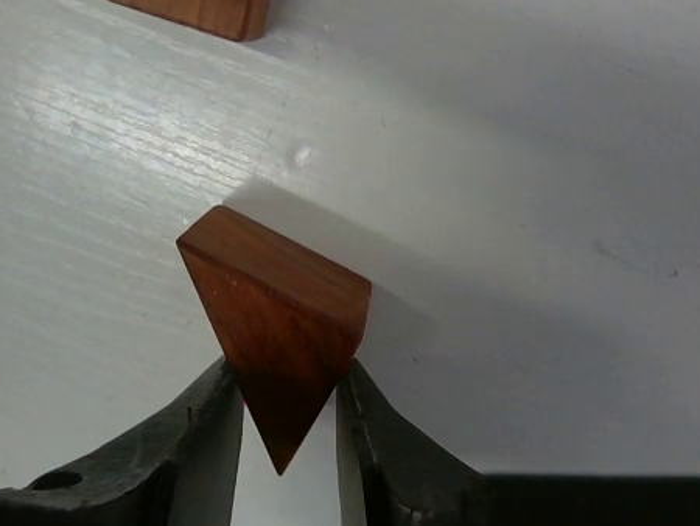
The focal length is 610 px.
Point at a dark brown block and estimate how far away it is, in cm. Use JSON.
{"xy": [287, 310], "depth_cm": 12.5}
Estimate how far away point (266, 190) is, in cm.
14.4
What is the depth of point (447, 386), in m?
0.156
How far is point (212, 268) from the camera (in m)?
0.125
